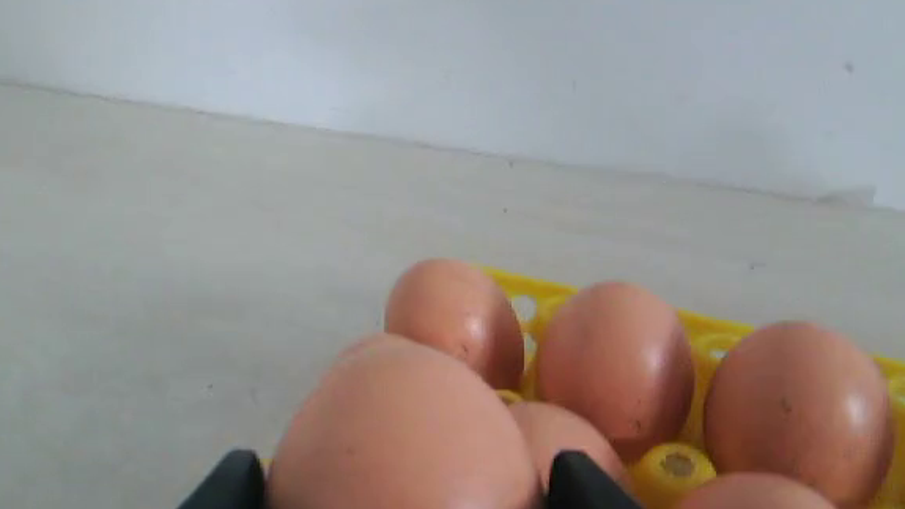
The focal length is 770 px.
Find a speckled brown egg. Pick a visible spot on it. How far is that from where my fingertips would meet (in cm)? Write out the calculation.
Where the fingertips would meet: pixel (408, 505), depth ~ 12.0 cm
Speckled brown egg: pixel (447, 304), depth ~ 22.8 cm
Ahead = object depth - fingertip depth = 22.8 - 12.0 = 10.8 cm
Right of the fingertips ~ 1.1 cm
Down from the fingertips ~ -3.0 cm
Distance = sqrt(ahead**2 + right**2 + down**2) = sqrt(10.8**2 + 1.1**2 + (-3.0)**2) = 11.3 cm
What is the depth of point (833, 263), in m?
0.333
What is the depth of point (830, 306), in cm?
31.1
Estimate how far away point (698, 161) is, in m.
0.388
